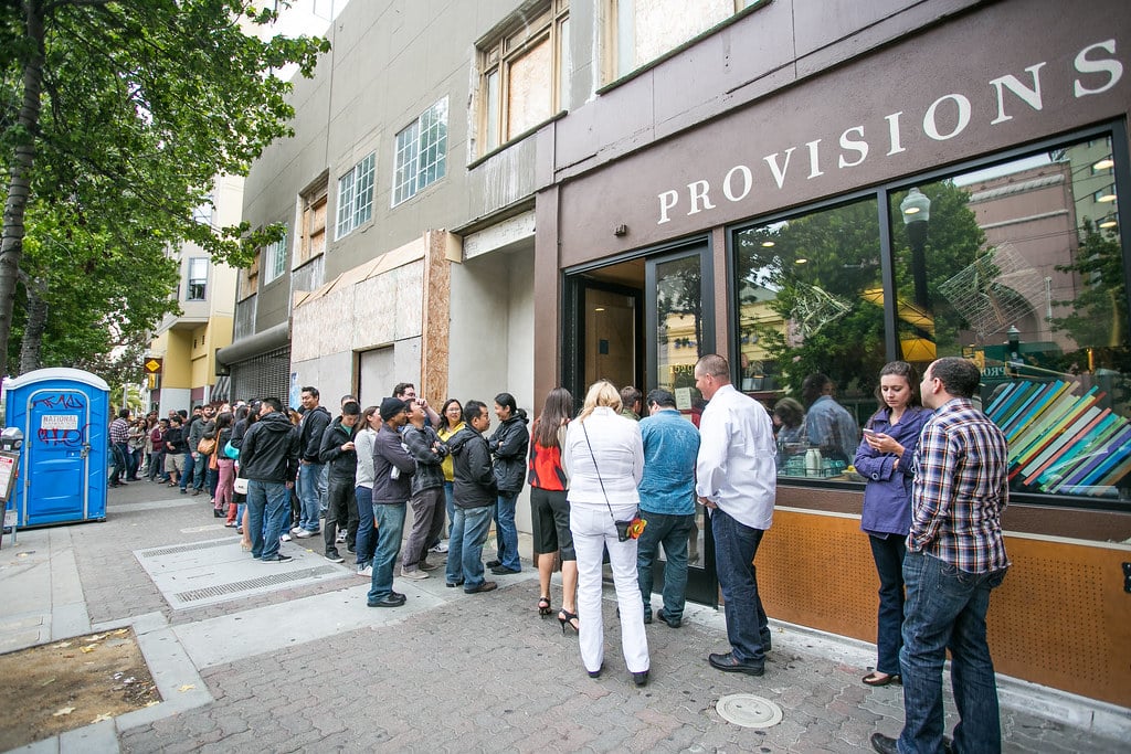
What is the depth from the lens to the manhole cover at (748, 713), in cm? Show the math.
Edges: (715, 703), (782, 719)
Physical size across the line of sight ≈ 40.6 cm
Size in the image = √((782 − 715)² + (719 − 703)²) = 69 px
Focal length ≈ 570 px
Depth = focal length × physical size ÷ size in the image = 570 × 40.6 ÷ 69 = 335.4 cm
